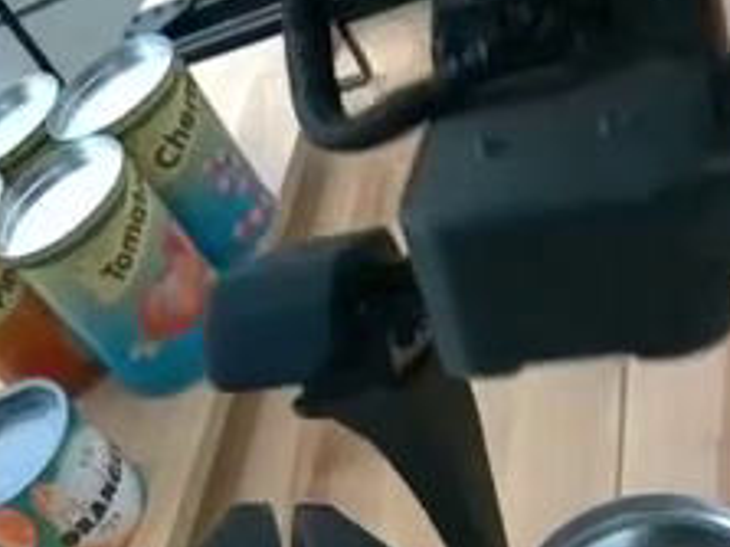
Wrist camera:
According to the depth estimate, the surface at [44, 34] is 128.2 in from the camera.
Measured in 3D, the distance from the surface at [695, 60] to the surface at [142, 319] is 11.0 in.
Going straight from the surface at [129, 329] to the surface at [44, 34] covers 120.7 in.
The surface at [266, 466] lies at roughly 18.6 in from the camera.
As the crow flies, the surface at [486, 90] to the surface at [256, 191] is 12.0 in.
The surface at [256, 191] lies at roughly 20.0 in from the camera.
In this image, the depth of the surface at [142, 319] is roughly 16.9 in.
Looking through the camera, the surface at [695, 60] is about 7.8 in away.
